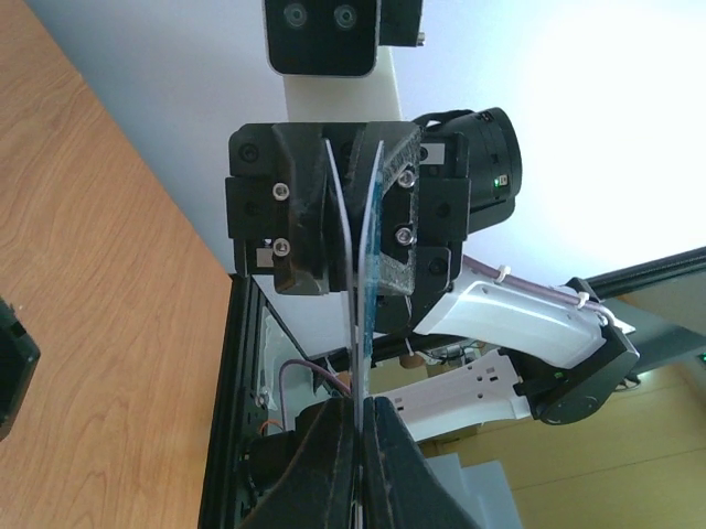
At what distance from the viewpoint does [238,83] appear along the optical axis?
1.721 feet

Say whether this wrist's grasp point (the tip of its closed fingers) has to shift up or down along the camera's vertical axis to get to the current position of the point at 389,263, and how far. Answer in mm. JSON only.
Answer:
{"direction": "up", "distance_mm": 35}

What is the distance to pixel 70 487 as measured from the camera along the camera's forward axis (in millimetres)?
299

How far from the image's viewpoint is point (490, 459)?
9.770 ft

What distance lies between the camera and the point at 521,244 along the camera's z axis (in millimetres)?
750

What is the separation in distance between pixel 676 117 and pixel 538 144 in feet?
0.646

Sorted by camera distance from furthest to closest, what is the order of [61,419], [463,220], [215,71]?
[215,71], [61,419], [463,220]

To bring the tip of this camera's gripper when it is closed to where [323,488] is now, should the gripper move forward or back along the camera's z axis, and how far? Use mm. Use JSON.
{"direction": "back", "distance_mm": 36}

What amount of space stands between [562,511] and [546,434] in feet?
1.536

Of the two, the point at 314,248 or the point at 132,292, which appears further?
the point at 132,292

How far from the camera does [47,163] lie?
0.372 m

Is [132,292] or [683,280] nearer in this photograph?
[132,292]

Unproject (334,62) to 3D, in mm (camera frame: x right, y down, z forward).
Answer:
(-6, -78, 164)

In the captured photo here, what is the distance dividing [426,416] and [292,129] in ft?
1.251

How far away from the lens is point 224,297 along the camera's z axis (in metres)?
0.627

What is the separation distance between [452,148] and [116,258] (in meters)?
0.365

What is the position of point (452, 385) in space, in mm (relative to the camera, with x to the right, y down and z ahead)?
(111, 129, 464)

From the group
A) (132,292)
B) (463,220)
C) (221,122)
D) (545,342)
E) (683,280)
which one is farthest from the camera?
(683,280)

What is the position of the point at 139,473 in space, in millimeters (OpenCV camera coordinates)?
(-179, 178, 365)

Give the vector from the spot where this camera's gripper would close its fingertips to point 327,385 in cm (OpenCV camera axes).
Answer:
(-5.0, 22.7, 85.2)

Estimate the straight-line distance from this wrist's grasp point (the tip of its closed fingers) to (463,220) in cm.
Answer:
11.9

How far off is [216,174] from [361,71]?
479mm

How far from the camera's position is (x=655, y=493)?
271.3cm

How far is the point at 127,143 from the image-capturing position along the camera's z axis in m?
0.503

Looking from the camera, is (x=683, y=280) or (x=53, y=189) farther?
(x=683, y=280)

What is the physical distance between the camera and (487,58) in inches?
20.69

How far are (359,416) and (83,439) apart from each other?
13.02 inches
